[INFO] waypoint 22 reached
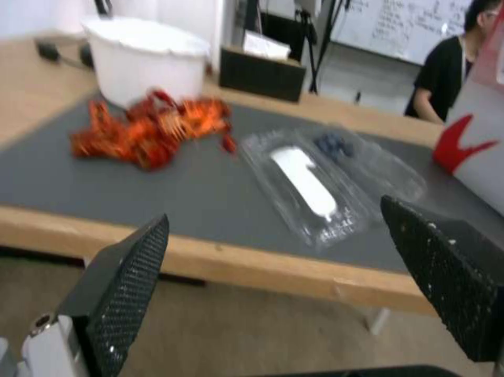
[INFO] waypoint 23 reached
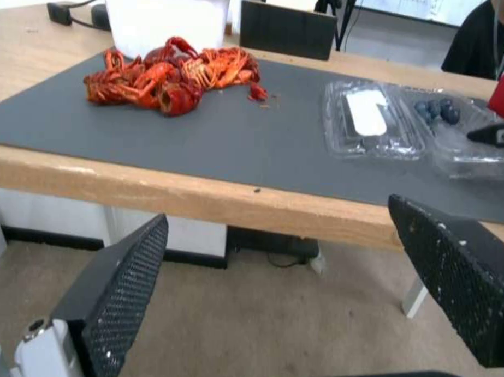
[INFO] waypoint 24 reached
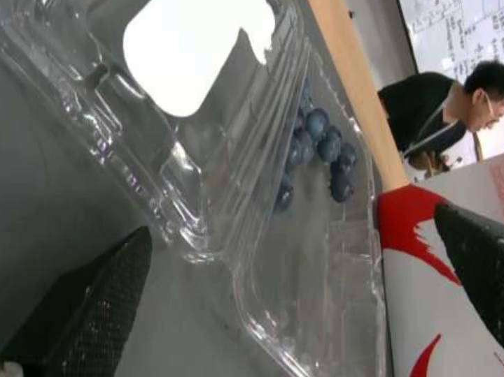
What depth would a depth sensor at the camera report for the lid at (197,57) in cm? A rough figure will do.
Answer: 15 centimeters, roughly.
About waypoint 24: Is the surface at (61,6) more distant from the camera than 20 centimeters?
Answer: no
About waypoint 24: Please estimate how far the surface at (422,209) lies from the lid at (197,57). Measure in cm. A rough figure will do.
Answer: Close to 37 centimeters.
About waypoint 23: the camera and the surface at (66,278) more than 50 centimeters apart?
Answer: yes
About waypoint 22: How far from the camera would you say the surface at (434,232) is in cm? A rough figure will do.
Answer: I'd estimate 8 centimeters.
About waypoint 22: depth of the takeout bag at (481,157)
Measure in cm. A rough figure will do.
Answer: Estimated at 47 centimeters.
